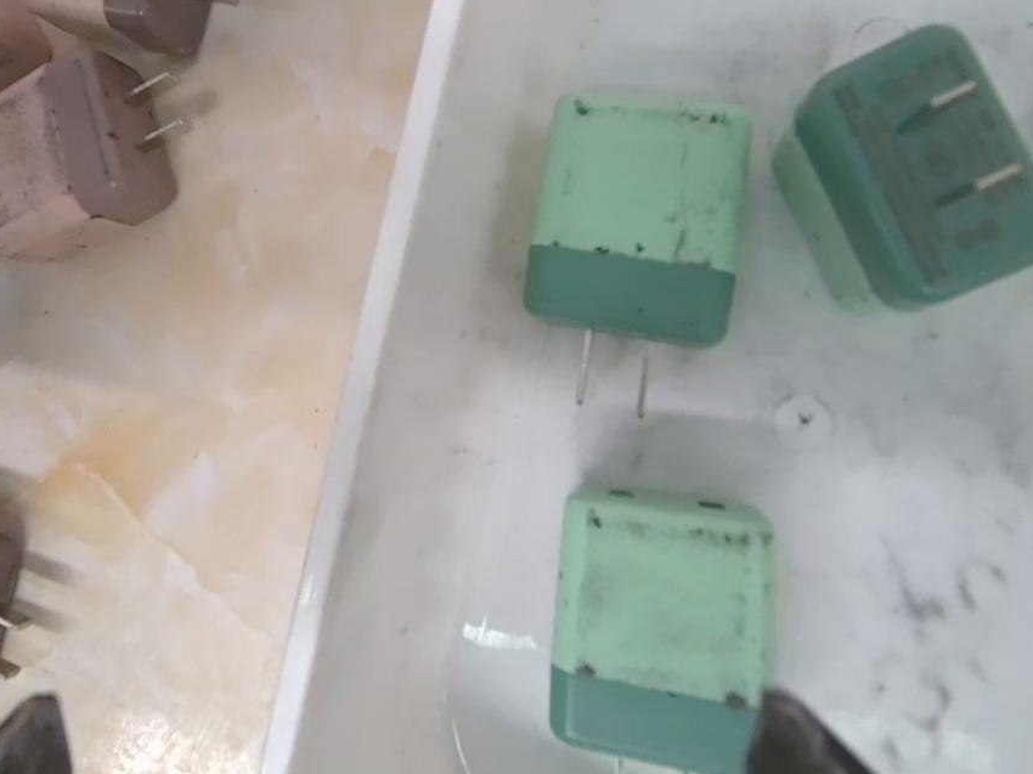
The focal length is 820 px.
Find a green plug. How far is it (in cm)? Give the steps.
Location: (908, 175)
Opposite edges: (850, 62), (964, 291)
Apparent size = sqrt((964 - 850)^2 + (291 - 62)^2) = 256 px
True size: about 4.1 cm
Distance from the camera = focal length * true size / apparent size = 820 * 4.1 / 256 = 13.1 cm
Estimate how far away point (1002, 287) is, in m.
0.174
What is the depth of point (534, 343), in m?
0.200
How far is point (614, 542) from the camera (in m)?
0.164
